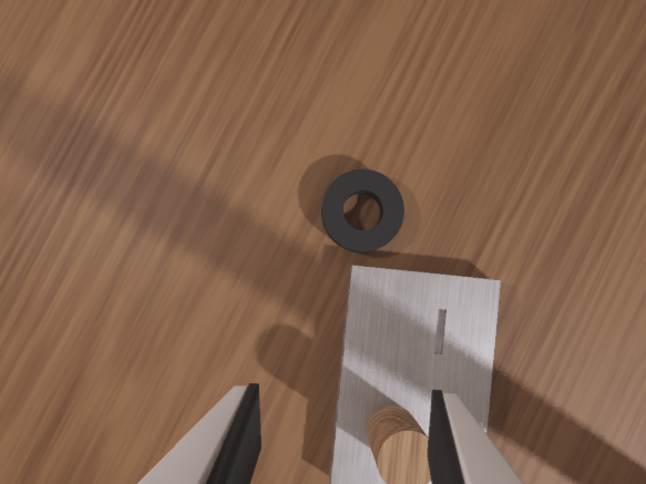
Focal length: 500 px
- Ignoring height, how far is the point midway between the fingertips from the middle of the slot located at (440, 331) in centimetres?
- 9.6 centimeters
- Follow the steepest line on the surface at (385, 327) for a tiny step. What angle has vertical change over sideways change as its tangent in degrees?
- 0°
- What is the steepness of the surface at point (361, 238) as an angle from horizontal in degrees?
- 0°
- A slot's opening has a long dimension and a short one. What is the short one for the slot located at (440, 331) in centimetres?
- 0.7 centimeters
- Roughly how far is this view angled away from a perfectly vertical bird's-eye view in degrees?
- 4°
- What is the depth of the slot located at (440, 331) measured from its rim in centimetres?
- 0.5 centimeters
